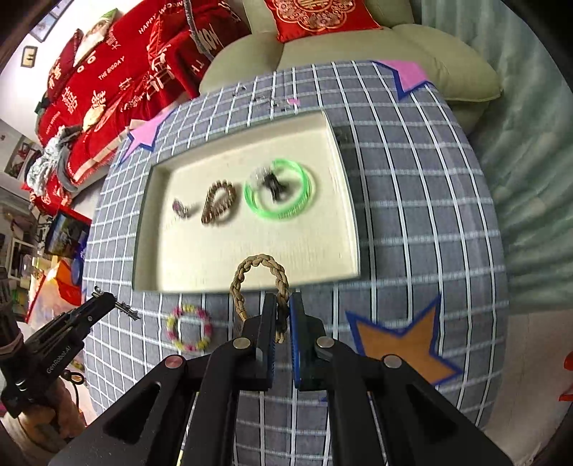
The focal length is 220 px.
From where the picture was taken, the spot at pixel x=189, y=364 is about 6.5 centimetres away.
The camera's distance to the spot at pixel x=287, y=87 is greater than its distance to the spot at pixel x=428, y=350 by 14.5 centimetres.
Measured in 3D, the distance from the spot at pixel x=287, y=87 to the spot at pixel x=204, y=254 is 31.3 centimetres.
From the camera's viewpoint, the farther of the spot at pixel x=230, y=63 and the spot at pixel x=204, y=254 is the spot at pixel x=230, y=63.
